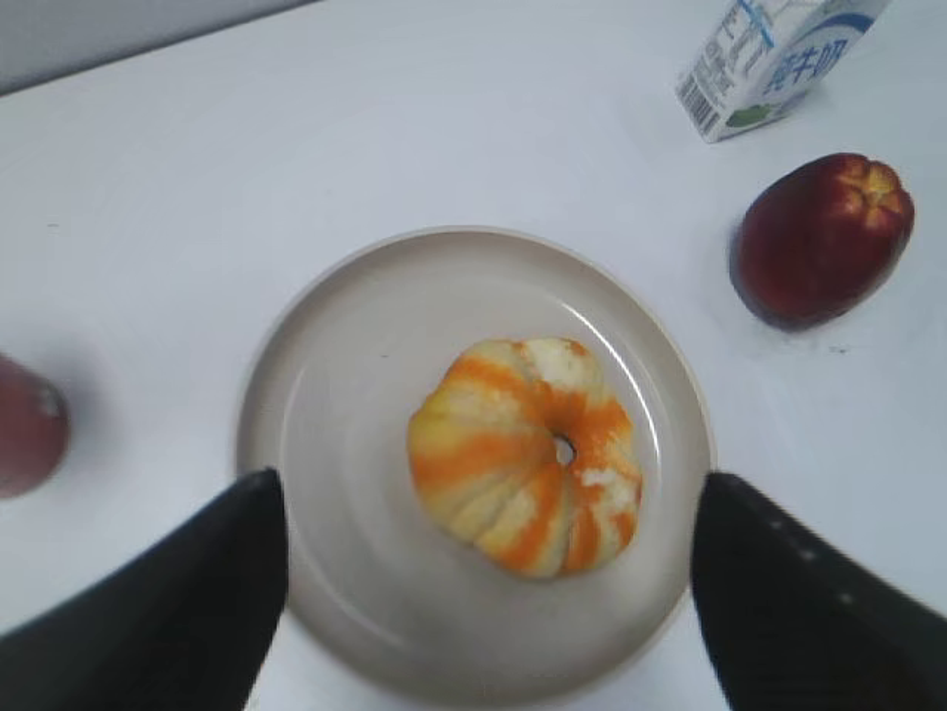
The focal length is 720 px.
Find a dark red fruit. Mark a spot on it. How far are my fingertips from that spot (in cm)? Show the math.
Where the fingertips would meet: at (491, 531), depth ≈ 12.0 cm
Dark red fruit: at (821, 239), depth ≈ 35.0 cm
Forward = object depth - fingertip depth = 35.0 - 12.0 = 23.0 cm
Right of the fingertips ≈ 16.2 cm
Down from the fingertips ≈ -7.8 cm
Straight-line distance = sqrt(forward^2 + right^2 + down^2) = sqrt(23.0^2 + 16.2^2 + (-7.8)^2) = 29.2 cm
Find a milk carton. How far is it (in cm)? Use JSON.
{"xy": [773, 57], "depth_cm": 38.2}
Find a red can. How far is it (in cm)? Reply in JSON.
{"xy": [27, 422], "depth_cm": 31.5}
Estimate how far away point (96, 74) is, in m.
0.411
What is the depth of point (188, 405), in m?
0.362
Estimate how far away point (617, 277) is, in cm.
41.5
